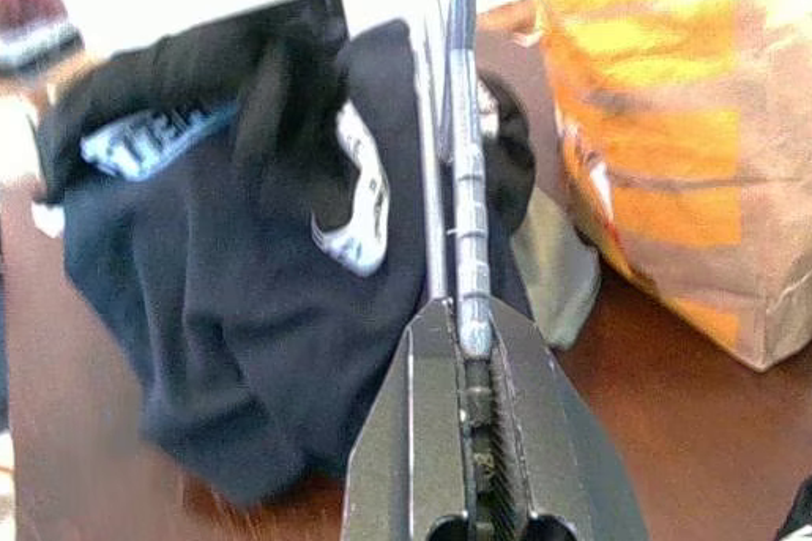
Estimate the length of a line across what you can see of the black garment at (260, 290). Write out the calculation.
Real span ~ 20.5 cm
Endpoints: (231, 128), (294, 480)
Span in pixels = sqrt((294 - 231)**2 + (480 - 128)**2) = 358 px
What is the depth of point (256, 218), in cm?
34.5
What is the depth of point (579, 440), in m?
0.07
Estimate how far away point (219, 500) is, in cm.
37.1
